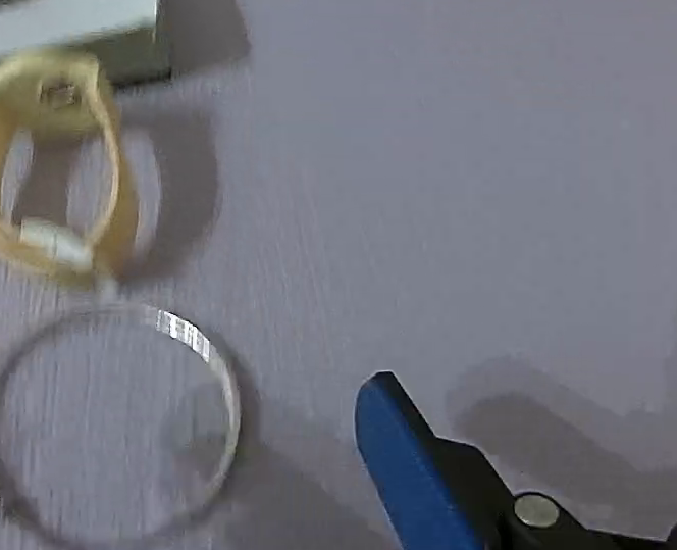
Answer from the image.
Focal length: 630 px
Question: Can you tell how far point (76,222) is from the camera?
(a) 0.186 m
(b) 0.091 m
Answer: (a) 0.186 m

Question: Can you tell how far point (599,11) is from the camera?
(a) 0.271 m
(b) 0.038 m
(c) 0.141 m
(d) 0.073 m
Answer: (a) 0.271 m

Question: Can you tell how far point (233,62) is from the camera?
(a) 0.494 m
(b) 0.112 m
(c) 1.039 m
(d) 0.235 m
Answer: (d) 0.235 m

Question: Can you tell how far point (211,402) is from the camera?
(a) 0.156 m
(b) 0.040 m
(c) 0.099 m
(d) 0.063 m
Answer: (a) 0.156 m

Question: Can you tell how far point (646,419) is from the camera?
(a) 0.614 m
(b) 0.312 m
(c) 0.159 m
(d) 0.081 m
Answer: (c) 0.159 m

Question: Can you tell how far point (132,471) is from the camera?
(a) 0.073 m
(b) 0.143 m
Answer: (b) 0.143 m

Question: At what distance from the camera does point (58,517) appear?
(a) 0.134 m
(b) 0.210 m
Answer: (a) 0.134 m

